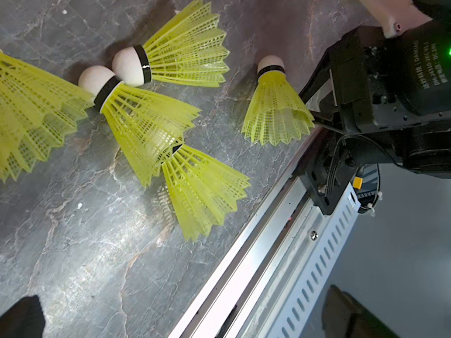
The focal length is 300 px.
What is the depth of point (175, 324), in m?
0.23
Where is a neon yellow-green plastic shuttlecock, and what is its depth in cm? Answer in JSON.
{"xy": [279, 117], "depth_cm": 27.2}
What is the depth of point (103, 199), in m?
0.21
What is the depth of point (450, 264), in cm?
54.7
